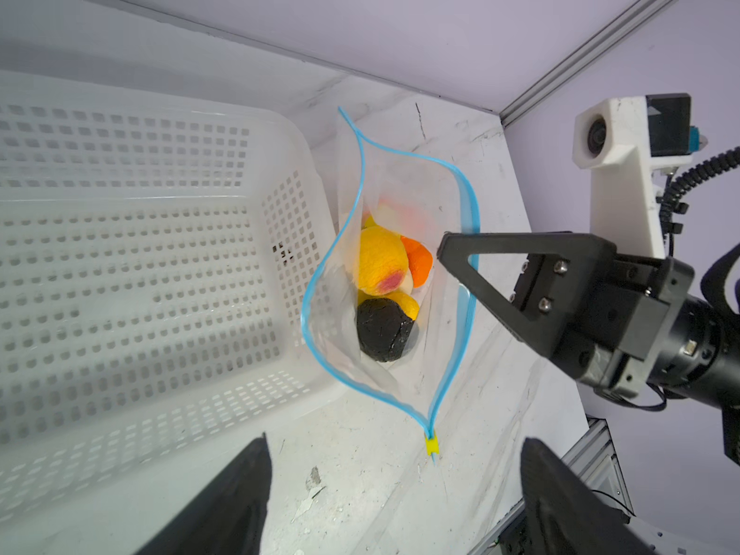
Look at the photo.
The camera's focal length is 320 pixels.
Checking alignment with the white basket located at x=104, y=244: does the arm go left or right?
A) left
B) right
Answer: A
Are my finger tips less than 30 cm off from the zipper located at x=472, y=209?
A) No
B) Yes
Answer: B
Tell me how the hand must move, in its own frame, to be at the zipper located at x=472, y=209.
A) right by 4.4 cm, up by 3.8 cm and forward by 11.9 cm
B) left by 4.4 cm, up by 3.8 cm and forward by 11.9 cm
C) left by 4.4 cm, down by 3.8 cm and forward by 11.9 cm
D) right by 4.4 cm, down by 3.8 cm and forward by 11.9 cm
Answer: A
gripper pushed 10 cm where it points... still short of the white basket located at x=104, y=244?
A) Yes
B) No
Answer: A
